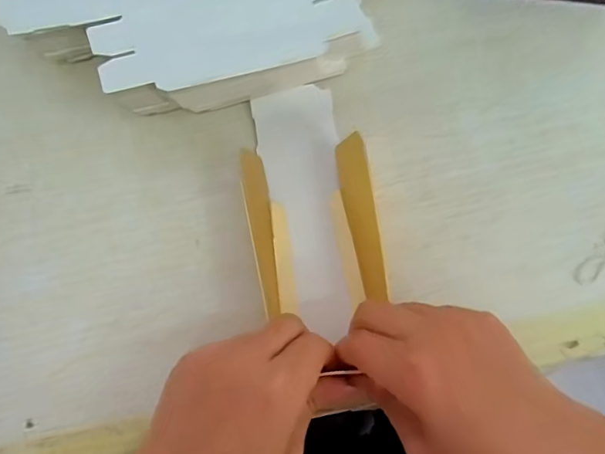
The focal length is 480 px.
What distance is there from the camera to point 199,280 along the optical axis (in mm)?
278

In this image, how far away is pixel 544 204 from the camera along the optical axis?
0.974 feet

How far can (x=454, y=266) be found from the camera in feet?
0.93

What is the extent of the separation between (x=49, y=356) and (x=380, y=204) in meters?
0.21

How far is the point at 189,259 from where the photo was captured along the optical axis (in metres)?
0.28

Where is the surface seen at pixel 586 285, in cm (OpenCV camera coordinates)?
(16.0, 3.3, 28.3)

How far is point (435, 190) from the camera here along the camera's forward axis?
0.30 meters

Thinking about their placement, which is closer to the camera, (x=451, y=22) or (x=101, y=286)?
(x=101, y=286)

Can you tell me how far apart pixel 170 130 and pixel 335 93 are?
0.11 meters

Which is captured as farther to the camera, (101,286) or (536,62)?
(536,62)

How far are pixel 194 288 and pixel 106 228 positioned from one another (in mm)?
66

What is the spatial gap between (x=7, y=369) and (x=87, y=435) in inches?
2.35

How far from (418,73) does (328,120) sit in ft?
0.23

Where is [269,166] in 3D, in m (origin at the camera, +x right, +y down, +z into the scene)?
(-0.021, -0.038, 0.300)

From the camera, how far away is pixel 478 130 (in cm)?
31.2

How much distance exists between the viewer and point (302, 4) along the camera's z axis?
0.984 ft

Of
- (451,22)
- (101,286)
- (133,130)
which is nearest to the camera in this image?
(101,286)

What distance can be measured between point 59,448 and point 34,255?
0.11 m

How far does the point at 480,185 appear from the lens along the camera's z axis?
0.30 meters

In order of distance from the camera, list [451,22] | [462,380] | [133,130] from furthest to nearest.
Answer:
[451,22] → [133,130] → [462,380]

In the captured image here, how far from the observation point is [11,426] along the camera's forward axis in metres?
0.25

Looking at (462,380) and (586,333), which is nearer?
(462,380)

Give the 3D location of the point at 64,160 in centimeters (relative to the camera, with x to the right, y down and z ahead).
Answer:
(-15.2, -4.2, 29.8)
